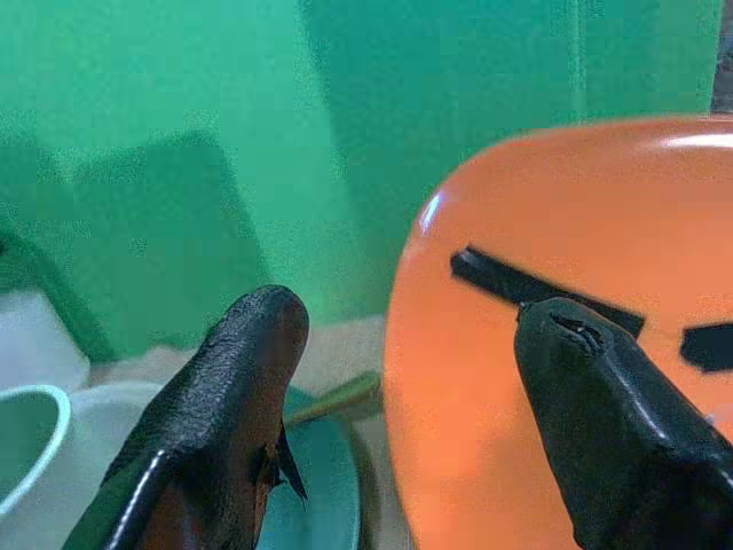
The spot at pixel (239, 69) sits 32.4 centimetres from the camera.
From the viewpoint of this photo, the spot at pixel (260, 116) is 33.6 centimetres away.
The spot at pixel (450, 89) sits 32.0 centimetres from the camera.
